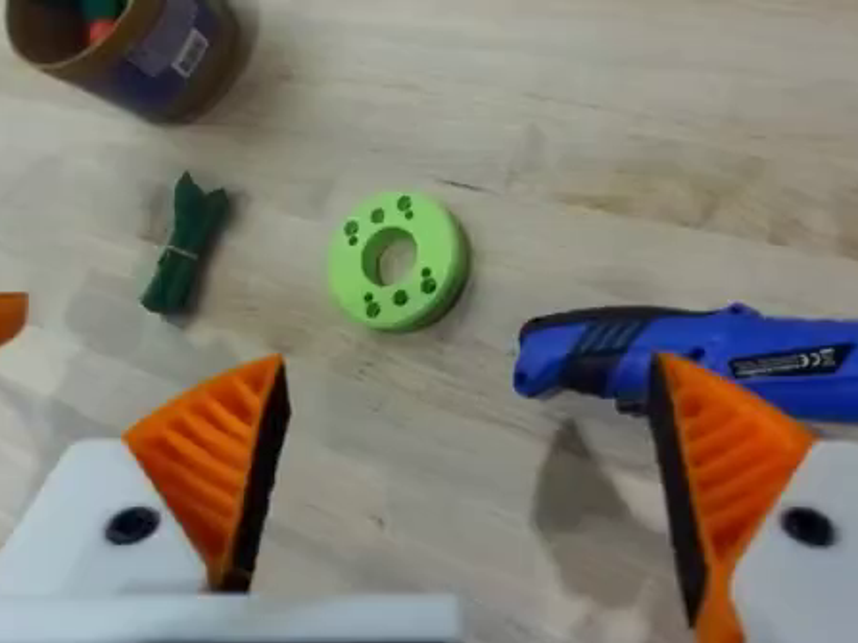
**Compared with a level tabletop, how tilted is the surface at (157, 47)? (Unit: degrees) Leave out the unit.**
88

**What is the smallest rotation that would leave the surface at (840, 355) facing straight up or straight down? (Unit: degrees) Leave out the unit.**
11

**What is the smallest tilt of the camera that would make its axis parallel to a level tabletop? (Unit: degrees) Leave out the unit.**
63

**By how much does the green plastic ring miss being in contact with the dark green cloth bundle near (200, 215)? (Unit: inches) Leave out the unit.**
4.2

